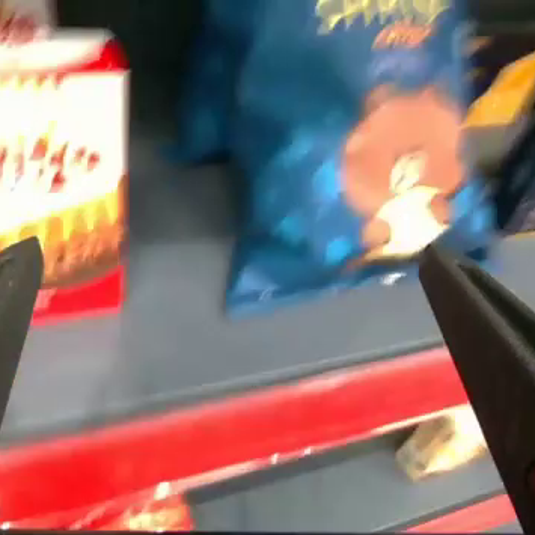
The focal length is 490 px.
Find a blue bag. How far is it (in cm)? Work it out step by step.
Pixel: (347, 145)
Edges: (234, 156), (467, 156)
Apparent span = 467 - 234 = 233 px
True span: about 14.2 cm
Depth = focal length * true span / apparent span = 490 * 14.2 / 233 = 29.9 cm
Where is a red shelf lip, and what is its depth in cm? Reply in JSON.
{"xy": [127, 464], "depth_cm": 24.2}
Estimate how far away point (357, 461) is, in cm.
71.0
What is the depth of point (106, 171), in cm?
25.0
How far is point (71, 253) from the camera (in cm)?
27.3
